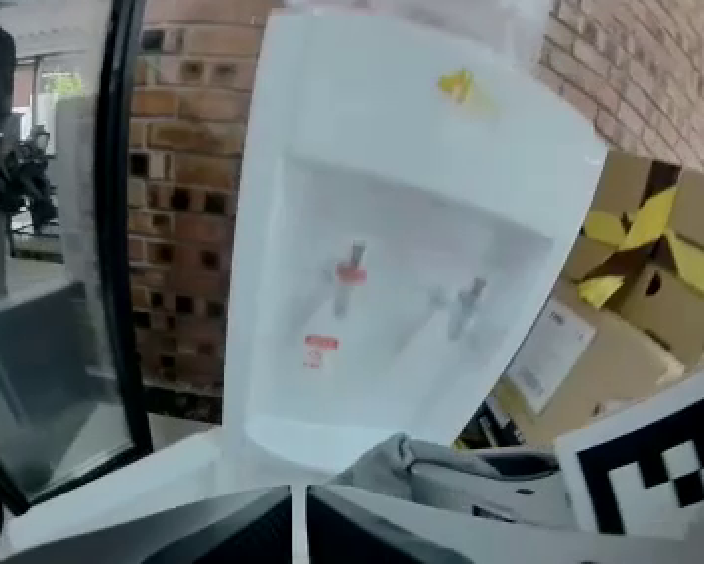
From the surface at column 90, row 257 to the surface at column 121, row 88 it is twenty-five centimetres.
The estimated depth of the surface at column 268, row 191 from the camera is twenty centimetres.
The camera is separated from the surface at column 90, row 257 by thirty-five centimetres.
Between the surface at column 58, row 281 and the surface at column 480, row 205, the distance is fifty-four centimetres.
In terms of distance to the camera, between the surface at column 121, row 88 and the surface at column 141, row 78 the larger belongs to the surface at column 141, row 78.
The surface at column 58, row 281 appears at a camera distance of thirty-two centimetres.
